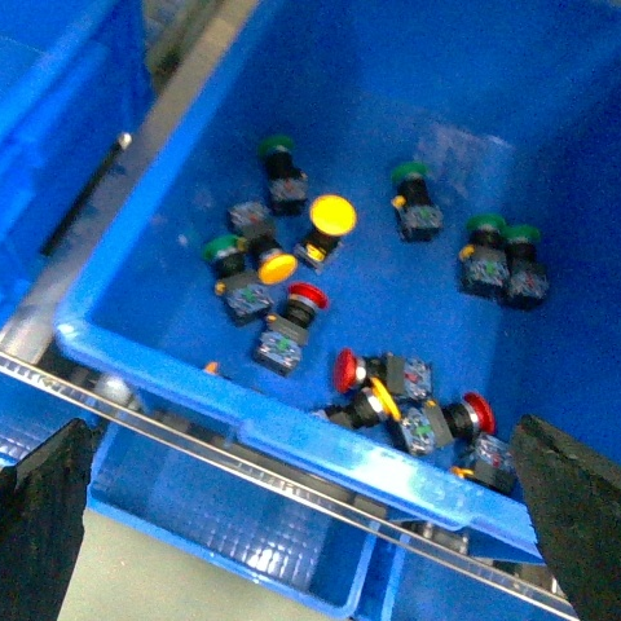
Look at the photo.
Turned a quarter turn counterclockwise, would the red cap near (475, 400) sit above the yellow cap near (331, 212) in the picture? yes
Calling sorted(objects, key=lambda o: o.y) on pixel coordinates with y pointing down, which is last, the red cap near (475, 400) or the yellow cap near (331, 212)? the red cap
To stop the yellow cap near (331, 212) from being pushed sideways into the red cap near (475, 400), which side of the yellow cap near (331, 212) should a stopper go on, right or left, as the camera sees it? right
